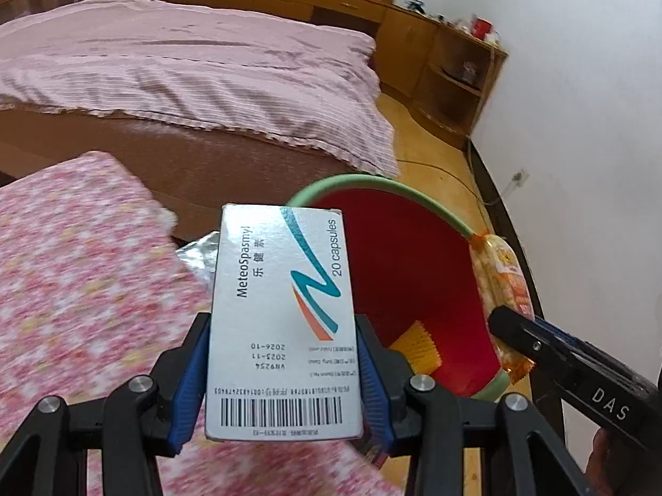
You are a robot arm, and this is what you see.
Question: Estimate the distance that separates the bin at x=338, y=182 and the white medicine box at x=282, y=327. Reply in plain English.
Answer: My estimate is 22.4 cm.

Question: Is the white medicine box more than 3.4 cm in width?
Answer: Yes

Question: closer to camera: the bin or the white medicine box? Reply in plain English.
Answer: The white medicine box, it seems.

